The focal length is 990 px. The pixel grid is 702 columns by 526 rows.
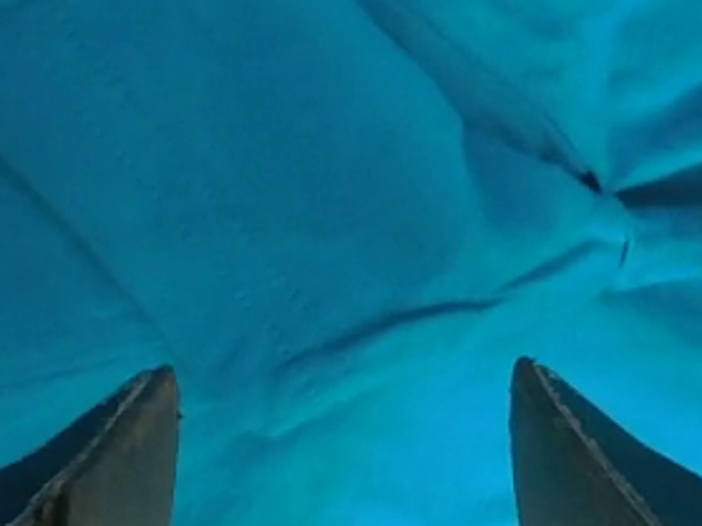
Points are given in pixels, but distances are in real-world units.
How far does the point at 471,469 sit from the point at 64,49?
4.93 inches

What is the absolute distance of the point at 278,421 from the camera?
0.183 metres

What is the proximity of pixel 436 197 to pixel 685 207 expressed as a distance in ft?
0.209

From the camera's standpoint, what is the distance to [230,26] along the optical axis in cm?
16.2

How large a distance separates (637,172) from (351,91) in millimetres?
62

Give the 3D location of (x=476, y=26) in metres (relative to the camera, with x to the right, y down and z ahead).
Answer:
(0.022, -0.042, 0.175)

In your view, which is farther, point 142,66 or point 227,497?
point 227,497

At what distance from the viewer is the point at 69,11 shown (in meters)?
0.151

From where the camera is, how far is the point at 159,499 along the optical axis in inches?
5.34

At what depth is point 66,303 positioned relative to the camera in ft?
0.557

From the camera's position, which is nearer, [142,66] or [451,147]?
[142,66]

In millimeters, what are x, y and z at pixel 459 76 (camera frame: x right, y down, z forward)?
(19, -34, 178)

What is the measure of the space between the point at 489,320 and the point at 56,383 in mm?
80

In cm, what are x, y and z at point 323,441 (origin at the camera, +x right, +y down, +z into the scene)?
(-0.5, 3.5, 19.4)

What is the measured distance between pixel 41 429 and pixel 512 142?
0.330 feet

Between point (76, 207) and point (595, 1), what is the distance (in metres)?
0.098

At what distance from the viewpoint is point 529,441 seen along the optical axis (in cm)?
13.8

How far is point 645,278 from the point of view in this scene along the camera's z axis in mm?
200

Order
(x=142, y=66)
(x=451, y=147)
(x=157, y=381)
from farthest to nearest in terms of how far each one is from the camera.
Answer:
(x=451, y=147) > (x=142, y=66) > (x=157, y=381)

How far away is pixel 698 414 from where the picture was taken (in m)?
0.238

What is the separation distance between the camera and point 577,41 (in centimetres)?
17.9

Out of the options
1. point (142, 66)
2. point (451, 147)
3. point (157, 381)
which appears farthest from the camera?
point (451, 147)

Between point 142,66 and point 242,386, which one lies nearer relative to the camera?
point 142,66
